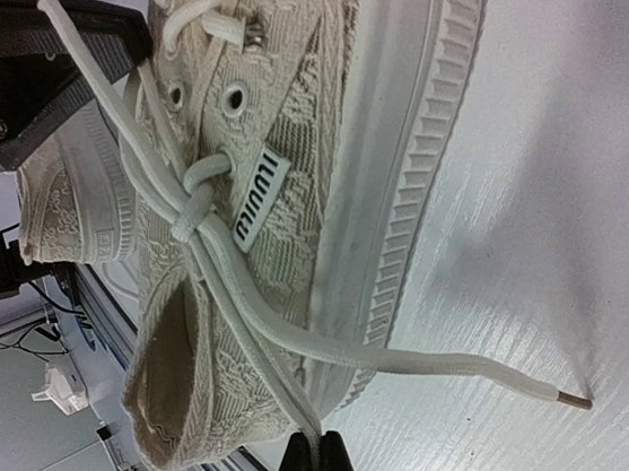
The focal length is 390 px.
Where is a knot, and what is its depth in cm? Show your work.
Position in the image: (217, 164)
Edge pixels: (175, 239), (215, 155)
Size in the image = sqrt((215 - 175)^2 + (239 - 155)^2) = 93 px
Real size: about 2.1 cm
Depth = focal length * real size / size in the image = 390 * 2.1 / 93 = 8.8 cm
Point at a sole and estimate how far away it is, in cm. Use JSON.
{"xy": [410, 68], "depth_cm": 7.6}
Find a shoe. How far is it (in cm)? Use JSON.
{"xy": [282, 149], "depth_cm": 7.7}
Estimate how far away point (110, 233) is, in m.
0.24
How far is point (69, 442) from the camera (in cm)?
133.6
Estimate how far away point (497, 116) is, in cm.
9.4
